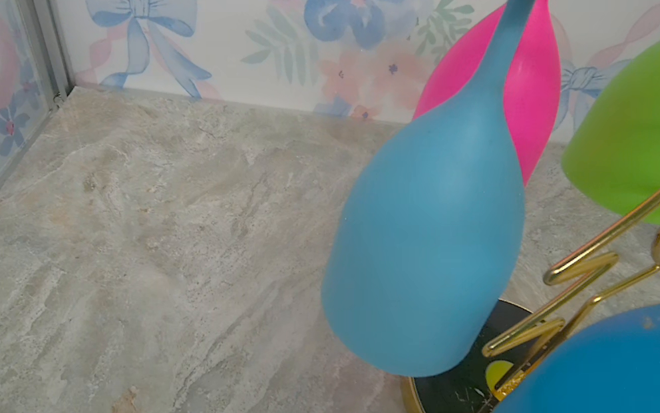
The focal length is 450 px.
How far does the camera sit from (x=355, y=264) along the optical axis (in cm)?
19.7

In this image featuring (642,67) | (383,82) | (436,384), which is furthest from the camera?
(383,82)

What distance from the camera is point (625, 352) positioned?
0.475 ft

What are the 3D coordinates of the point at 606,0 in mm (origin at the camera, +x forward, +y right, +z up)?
(557, 313, 221)

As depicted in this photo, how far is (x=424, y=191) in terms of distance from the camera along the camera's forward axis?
0.174 meters

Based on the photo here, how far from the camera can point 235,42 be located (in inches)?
22.61

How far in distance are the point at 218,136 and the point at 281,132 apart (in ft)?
0.259

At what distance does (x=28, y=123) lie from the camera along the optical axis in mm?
550

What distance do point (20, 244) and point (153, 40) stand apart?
304 mm

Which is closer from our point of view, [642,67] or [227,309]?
[642,67]

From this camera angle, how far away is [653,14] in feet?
1.868

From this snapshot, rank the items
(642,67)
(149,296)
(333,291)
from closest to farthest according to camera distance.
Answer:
1. (333,291)
2. (642,67)
3. (149,296)

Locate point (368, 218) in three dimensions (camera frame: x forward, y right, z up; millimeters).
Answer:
(189, 14, -5)

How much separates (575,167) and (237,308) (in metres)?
0.277

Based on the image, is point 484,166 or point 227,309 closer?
point 484,166

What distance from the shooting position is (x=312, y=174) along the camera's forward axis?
52.1 cm

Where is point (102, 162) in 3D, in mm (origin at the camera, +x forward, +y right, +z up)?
(477, -259, 46)

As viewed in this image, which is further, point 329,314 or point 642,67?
point 642,67

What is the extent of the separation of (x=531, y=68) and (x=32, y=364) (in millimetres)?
386

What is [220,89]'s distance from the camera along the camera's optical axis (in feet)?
2.015

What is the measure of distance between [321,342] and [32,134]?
0.469 metres

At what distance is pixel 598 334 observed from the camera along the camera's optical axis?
159mm

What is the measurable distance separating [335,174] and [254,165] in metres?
0.095
